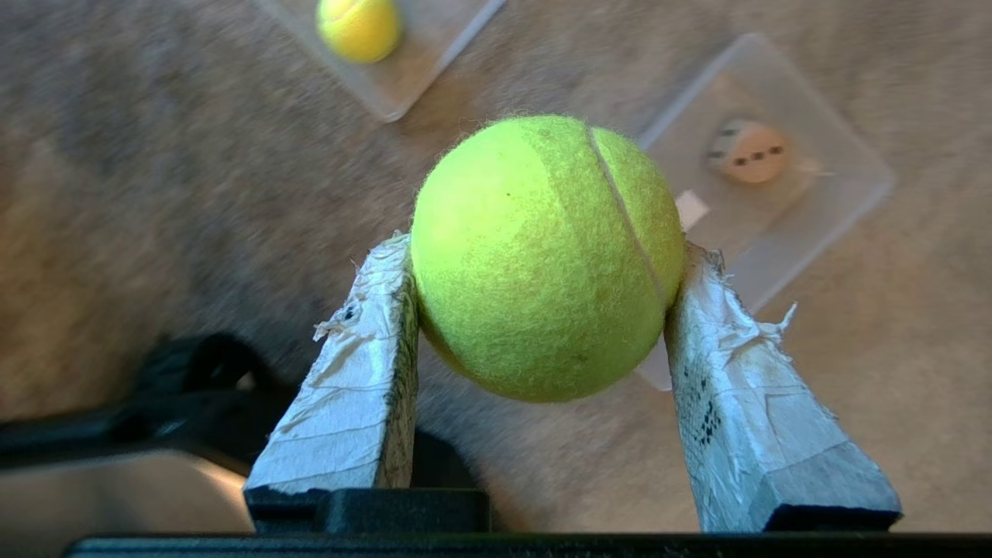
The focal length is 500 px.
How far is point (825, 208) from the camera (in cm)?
44.3
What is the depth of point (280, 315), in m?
0.537
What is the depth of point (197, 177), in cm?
49.7
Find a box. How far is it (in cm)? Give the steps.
Position in the image: (845, 201)
Edges: (685, 90), (825, 247)
Apparent size = sqrt((825 - 685)^2 + (247 - 90)^2) = 210 px
Physical size ≈ 18.4 cm
Distance from the camera = focal length * physical size / apparent size = 500 * 18.4 / 210 = 43.8 cm
